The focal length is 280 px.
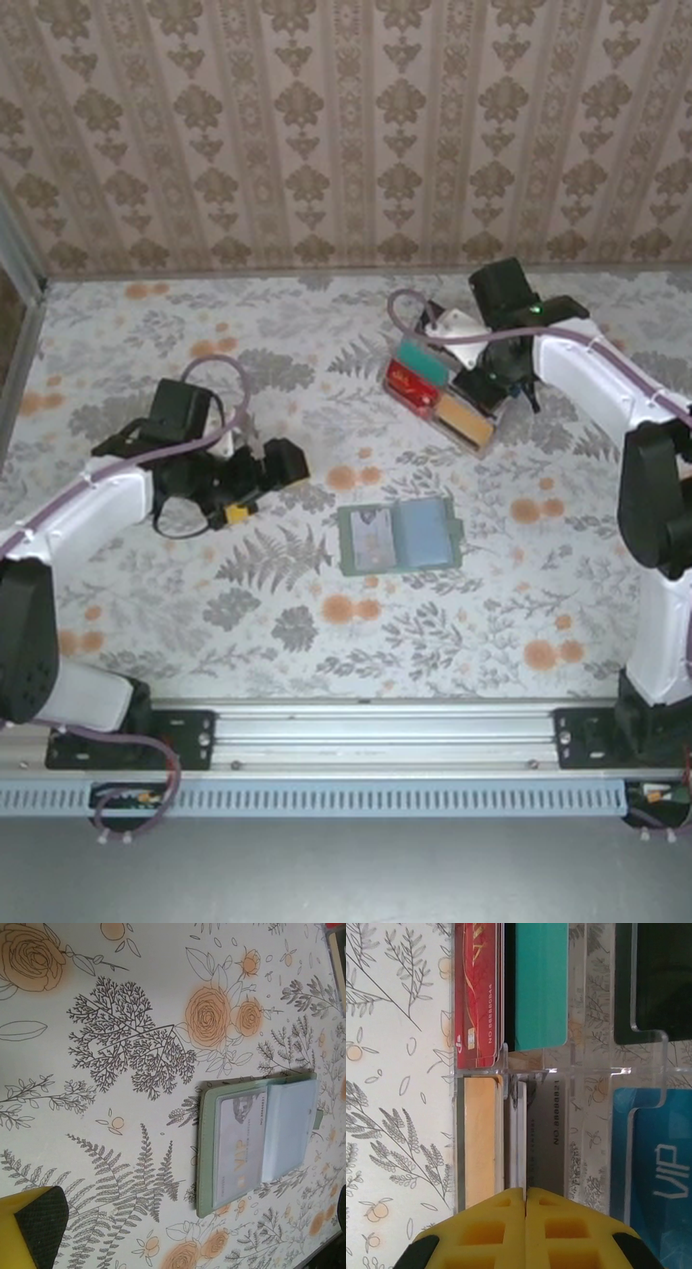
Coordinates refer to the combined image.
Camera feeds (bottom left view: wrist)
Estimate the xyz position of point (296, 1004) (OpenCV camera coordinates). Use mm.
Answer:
(110, -82, 241)

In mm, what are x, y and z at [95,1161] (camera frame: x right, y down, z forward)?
(-44, 38, 164)

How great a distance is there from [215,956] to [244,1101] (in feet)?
0.348

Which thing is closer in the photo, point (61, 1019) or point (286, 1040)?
point (61, 1019)

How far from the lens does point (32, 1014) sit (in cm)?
13.0

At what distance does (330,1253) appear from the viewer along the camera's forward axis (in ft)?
1.434

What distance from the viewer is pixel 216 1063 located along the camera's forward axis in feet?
0.661

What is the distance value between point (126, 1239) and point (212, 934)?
0.206 metres

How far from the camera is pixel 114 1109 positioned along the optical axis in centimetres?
16.4

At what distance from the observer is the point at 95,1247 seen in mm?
177

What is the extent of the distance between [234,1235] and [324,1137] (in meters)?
0.170

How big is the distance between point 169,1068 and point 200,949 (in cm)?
7.6

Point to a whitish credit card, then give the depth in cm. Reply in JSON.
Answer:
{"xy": [240, 1139], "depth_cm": 22.2}

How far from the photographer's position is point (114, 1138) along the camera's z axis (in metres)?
0.168

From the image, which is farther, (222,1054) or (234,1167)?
(234,1167)

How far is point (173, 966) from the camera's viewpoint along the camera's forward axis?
164mm

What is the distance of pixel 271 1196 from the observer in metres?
0.291

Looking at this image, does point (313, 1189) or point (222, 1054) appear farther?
point (313, 1189)
